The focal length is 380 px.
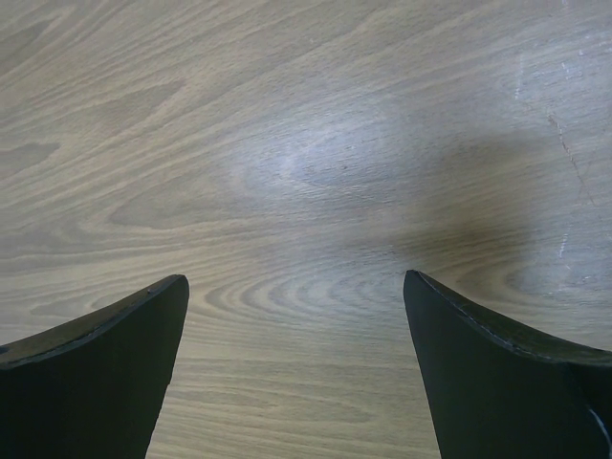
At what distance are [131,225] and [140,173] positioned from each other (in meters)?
0.040

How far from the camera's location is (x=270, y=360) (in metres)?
0.237

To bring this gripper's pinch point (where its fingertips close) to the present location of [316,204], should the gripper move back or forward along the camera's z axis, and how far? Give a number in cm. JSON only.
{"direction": "forward", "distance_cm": 5.0}

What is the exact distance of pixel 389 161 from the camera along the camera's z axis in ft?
0.583

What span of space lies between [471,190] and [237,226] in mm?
130

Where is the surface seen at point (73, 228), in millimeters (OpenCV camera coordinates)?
(-188, -3, 300)

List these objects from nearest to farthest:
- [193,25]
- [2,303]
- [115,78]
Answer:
1. [193,25]
2. [115,78]
3. [2,303]

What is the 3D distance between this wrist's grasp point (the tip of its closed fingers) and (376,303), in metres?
0.065

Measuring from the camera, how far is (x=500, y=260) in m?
0.165

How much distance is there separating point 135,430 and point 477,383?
91mm

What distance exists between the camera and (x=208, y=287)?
0.247 metres

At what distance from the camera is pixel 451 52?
0.156 metres

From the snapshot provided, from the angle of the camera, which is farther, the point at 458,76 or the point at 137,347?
the point at 458,76

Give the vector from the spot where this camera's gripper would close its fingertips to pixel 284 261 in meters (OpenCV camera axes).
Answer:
(-0.008, -0.002, 0.067)

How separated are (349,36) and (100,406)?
17.1 cm

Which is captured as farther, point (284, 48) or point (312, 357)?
point (312, 357)

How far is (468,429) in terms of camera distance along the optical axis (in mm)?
92

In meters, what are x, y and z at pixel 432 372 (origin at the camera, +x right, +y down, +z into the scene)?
(0.039, 0.044, 0.118)

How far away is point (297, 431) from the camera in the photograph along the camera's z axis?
0.240 meters

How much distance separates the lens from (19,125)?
303 mm

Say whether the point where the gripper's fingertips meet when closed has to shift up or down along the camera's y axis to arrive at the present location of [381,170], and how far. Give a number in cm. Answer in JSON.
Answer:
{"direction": "up", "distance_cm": 4.8}

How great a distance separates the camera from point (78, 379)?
0.259ft

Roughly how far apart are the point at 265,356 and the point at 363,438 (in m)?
0.075

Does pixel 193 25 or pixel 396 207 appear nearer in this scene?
pixel 396 207

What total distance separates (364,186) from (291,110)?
5.5 cm

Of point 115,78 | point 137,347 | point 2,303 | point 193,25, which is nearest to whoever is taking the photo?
point 137,347

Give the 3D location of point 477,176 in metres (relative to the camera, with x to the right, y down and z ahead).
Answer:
(0.073, -0.024, 0.162)
